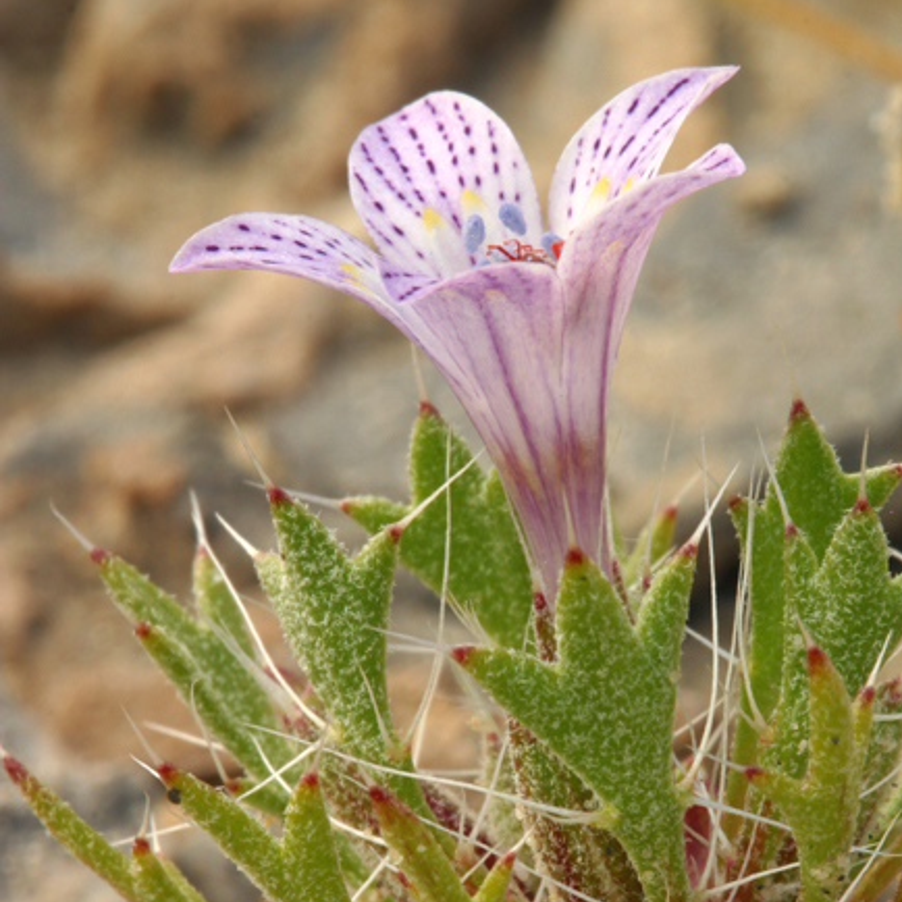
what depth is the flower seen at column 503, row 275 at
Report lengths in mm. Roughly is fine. 72 mm
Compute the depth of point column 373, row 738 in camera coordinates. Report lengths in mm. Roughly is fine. 82 mm
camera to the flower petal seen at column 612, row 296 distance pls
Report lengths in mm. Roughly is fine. 76 mm
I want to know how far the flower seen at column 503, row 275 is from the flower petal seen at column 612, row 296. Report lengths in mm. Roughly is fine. 5 mm
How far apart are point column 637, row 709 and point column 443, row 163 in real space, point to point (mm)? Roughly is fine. 22 mm
